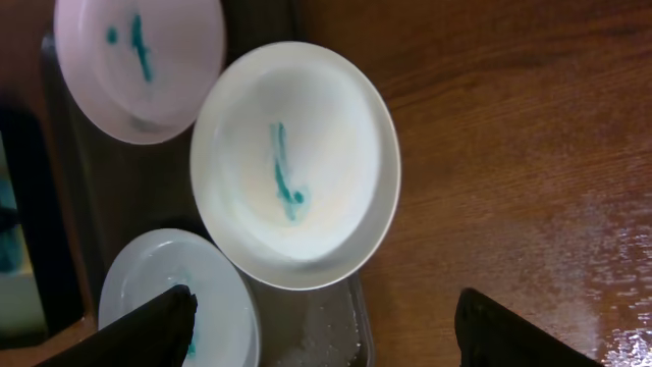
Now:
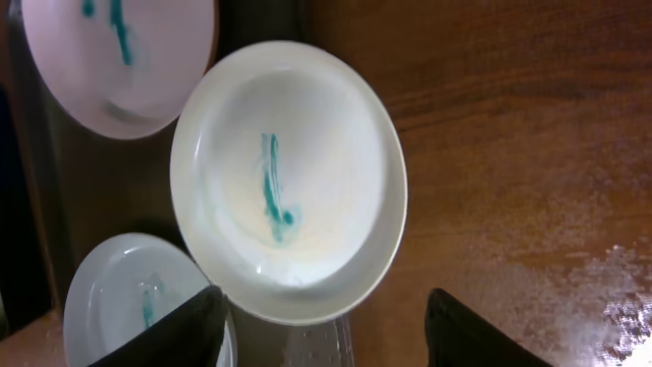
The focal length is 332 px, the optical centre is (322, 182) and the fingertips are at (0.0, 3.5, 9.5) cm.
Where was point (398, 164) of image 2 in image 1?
[391, 140]
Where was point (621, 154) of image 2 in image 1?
[581, 109]
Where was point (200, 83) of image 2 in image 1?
[213, 87]
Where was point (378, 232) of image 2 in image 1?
[377, 203]
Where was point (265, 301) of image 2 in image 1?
[283, 275]
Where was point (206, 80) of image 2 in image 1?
[219, 83]
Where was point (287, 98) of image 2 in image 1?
[291, 91]
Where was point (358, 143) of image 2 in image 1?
[355, 124]
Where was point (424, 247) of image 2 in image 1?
[421, 212]
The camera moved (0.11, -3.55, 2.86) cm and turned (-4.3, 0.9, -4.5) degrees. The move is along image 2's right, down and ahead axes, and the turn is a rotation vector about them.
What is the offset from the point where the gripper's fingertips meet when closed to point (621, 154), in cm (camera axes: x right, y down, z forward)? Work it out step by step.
In image 1: (581, 109)
Lens distortion: small
Corrected for the turn = (581, 109) rotated by (4.3, -0.9, 4.5) degrees = (583, 104)
Disparity in y = 104 − 154 = -50 px
Pixels from centre = 104 − 182 = -78 px
Depth = (focal length × move down − pixels from centre × move ahead) / disparity = (332 × (-3.55) − (-78) × 2.86) / (-50) = (-1178.6 − (-223.08)) / (-50) = -955.52 / (-50) = 19.1 cm
Right of the camera ≈ 17.4 cm
Down from the camera ≈ -1.6 cm
From the fingertips = (right, down, depth) − fingertips = (17.4, -1.6, 19.1) − (0.0, 3.5, 9.5) = (17.4, -5.1, 9.6) cm
Is that point where the fingertips would close? no
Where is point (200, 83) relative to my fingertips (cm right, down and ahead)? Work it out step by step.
In image 1: (213, 87)
Lens distortion: small
Corrected for the turn = (213, 87) rotated by (4.3, -0.9, 4.5) degrees = (213, 50)
Disparity in y = 50 − 83 = -33 px
Pixels from centre = 50 − 182 = -132 px
Depth = (focal length × move down − pixels from centre × move ahead) / disparity = (332 × (-3.55) − (-132) × 2.86) / (-33) = (-1178.6 − (-377.52)) / (-33) = -801.08 / (-33) = 24.3 cm
Right of the camera ≈ -9.1 cm
Down from the camera ≈ -7.3 cm
From the fingertips = (right, down, depth) − fingertips = (-9.1, -7.3, 24.3) − (0.0, 3.5, 9.5) = (-9.1, -10.8, 14.8) cm
Is that point where the fingertips would close? no
